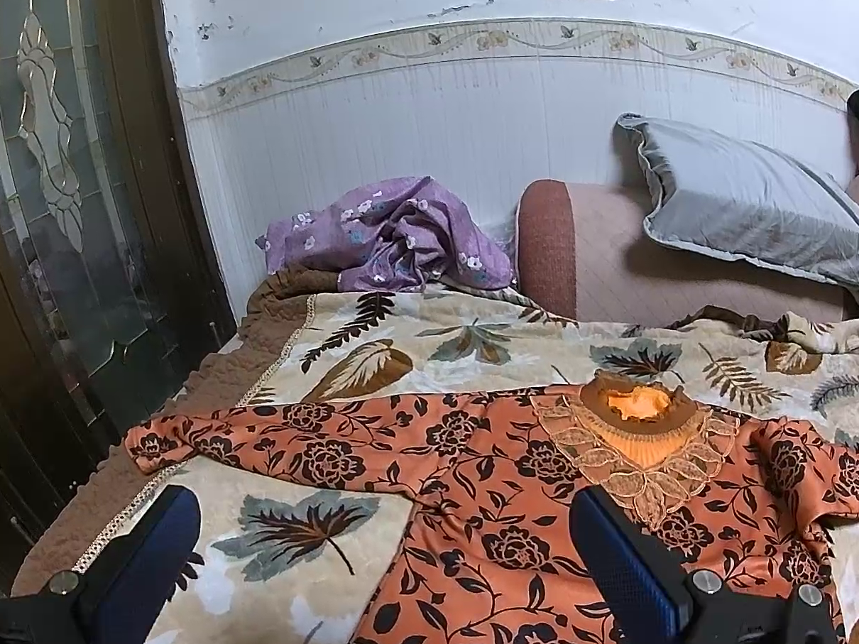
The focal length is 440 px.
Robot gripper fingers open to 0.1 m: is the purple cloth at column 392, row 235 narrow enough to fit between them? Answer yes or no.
No
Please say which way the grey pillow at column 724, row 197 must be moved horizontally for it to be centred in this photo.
Left
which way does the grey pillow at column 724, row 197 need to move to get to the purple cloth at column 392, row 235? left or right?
Left
